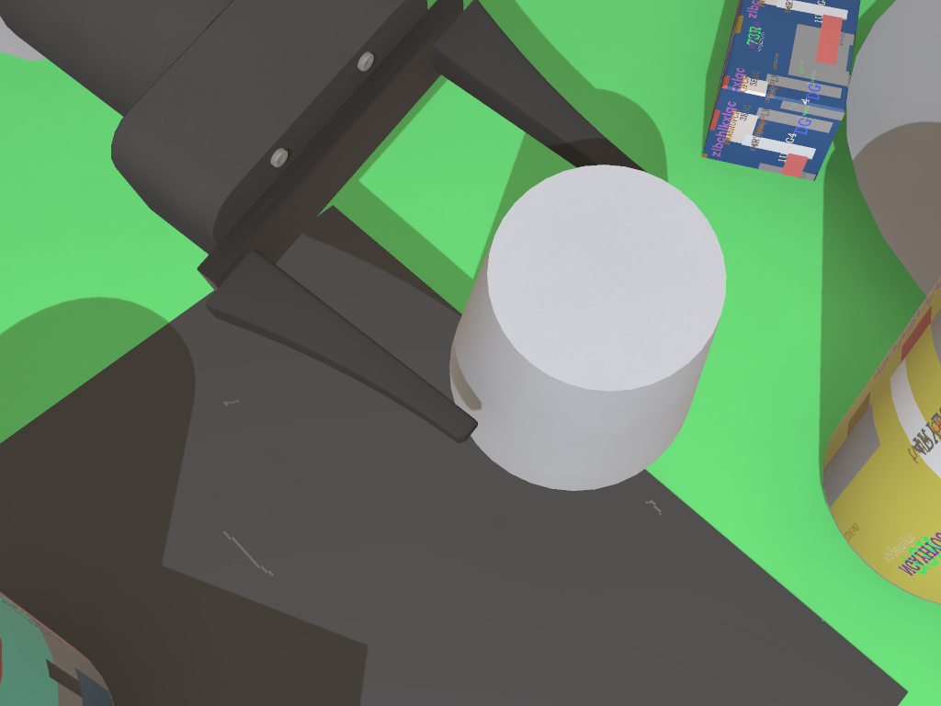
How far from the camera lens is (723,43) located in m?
0.424

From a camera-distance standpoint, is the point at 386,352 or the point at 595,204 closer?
the point at 595,204

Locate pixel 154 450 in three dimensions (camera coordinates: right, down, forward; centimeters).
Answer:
(-10.4, 3.2, 32.3)

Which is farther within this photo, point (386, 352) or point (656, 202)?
point (386, 352)

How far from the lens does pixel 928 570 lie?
277mm

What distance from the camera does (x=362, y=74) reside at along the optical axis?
25.6 centimetres

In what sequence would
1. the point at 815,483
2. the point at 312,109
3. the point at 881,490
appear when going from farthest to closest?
the point at 815,483, the point at 881,490, the point at 312,109

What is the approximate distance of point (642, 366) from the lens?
0.677 feet

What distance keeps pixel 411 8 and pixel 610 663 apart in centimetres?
19.2

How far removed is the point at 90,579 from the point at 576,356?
0.181 metres

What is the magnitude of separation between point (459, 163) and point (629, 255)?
18.8cm

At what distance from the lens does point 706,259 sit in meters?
0.212

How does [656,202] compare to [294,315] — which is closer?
[656,202]

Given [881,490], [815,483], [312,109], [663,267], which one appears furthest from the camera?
[815,483]

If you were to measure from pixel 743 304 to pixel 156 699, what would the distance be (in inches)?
9.19

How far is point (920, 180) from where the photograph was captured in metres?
0.366

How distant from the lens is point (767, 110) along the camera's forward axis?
36.0 centimetres

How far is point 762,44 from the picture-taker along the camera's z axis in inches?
14.49

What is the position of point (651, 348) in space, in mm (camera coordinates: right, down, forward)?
(38, -1, 207)

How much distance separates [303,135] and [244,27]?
3.0 cm

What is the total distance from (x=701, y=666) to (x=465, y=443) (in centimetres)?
10.0

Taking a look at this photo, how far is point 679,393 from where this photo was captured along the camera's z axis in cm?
22.8

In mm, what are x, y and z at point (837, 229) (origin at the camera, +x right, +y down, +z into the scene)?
(139, -47, 370)
